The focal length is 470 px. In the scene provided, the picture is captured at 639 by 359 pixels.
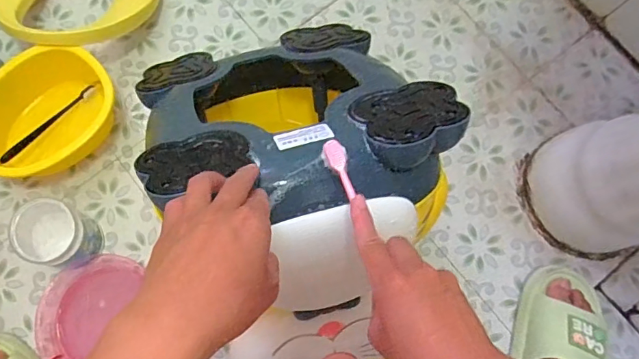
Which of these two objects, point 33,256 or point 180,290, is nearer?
point 180,290

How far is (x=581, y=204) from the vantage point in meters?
0.71

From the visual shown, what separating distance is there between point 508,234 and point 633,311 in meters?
0.22

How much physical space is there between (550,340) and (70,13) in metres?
0.89

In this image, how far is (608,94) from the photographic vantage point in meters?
0.86

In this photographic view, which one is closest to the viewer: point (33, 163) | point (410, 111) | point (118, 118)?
point (410, 111)

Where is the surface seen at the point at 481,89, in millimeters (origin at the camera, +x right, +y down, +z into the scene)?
(258, -143, 836)

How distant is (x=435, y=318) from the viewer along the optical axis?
309 mm

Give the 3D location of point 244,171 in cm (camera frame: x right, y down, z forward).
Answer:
(-5.7, -0.5, 34.4)

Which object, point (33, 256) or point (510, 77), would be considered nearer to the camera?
point (33, 256)

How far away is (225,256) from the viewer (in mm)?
252

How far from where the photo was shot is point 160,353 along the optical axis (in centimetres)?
20.6

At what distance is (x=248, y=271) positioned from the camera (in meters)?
0.25

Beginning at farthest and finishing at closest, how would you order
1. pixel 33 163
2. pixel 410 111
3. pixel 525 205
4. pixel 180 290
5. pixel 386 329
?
pixel 525 205, pixel 33 163, pixel 410 111, pixel 386 329, pixel 180 290

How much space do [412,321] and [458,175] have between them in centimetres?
50.5

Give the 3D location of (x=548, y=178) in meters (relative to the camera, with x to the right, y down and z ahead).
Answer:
(0.327, 0.003, 0.749)

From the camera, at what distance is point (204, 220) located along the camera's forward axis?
10.80 inches

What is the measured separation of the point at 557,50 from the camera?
0.87 meters

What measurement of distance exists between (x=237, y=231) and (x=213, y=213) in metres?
0.03

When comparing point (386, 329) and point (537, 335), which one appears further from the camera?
point (537, 335)

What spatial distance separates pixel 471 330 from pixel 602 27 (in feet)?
2.53

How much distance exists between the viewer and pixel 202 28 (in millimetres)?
784

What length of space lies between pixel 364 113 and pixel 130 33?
0.49 m
